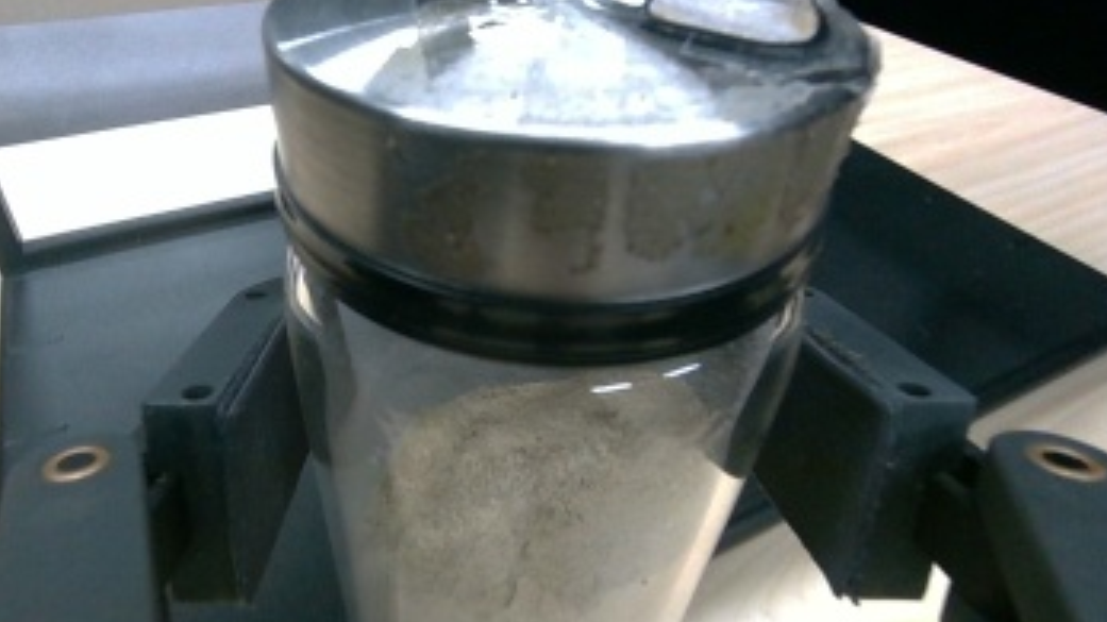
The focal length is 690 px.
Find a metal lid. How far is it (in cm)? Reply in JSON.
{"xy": [566, 100], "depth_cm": 4.2}
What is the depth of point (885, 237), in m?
0.299
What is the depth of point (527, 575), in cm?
6.8
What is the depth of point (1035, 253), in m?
0.292
